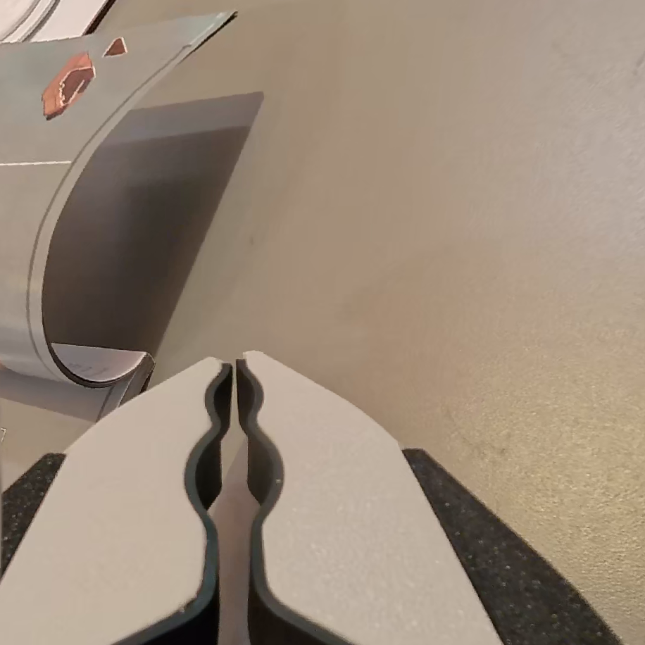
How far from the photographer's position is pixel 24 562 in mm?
67

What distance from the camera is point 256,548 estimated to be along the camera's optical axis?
7.4 centimetres

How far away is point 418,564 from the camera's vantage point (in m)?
0.074

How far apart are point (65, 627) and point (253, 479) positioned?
4.9cm

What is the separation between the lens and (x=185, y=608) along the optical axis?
0.208 ft

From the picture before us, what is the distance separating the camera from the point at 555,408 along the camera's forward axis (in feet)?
0.460

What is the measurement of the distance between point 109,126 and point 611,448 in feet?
0.501

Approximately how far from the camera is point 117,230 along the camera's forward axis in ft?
0.748

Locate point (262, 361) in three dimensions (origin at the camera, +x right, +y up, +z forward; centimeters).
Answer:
(-1.4, -0.9, 12.0)

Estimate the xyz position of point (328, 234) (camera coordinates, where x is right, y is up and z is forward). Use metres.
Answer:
(0.000, 0.026, 0.190)

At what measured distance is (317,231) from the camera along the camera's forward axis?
19.2cm

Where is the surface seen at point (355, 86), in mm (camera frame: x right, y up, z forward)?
(9, 80, 219)

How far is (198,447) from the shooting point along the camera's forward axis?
0.092 metres

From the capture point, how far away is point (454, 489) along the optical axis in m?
0.089
